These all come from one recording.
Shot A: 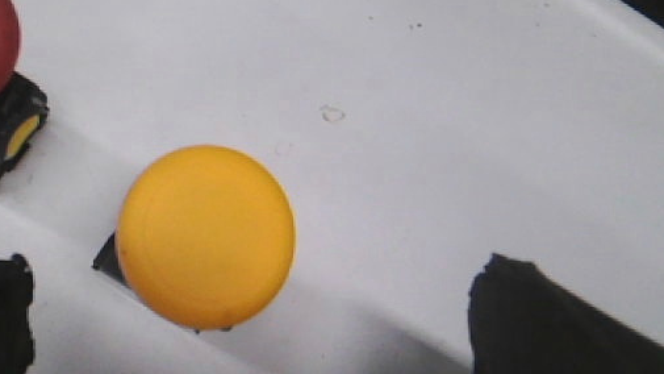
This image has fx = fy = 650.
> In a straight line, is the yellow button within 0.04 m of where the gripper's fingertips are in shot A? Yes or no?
Yes.
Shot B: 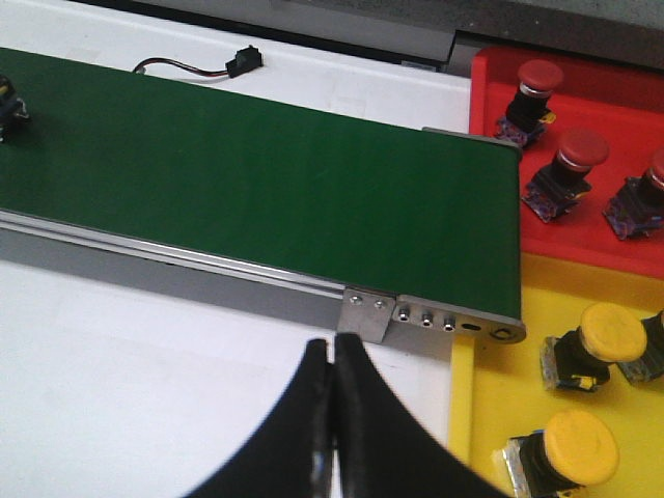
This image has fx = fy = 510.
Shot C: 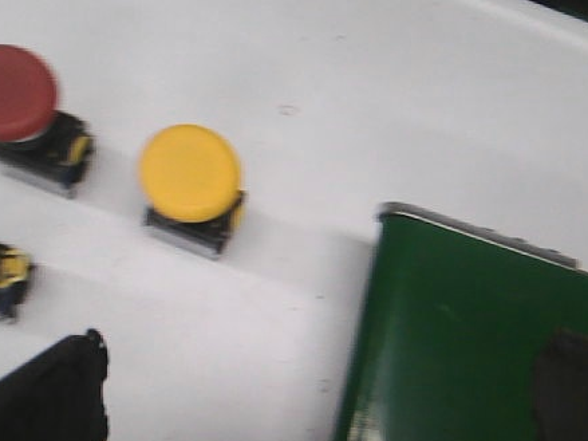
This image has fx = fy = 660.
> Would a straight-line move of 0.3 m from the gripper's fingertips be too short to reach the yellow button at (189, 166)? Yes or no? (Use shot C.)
No.
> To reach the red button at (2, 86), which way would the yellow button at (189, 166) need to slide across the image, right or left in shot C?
left
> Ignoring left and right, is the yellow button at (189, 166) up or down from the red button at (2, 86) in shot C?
down
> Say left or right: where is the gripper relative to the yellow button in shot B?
left
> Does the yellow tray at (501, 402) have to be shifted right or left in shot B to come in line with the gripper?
left
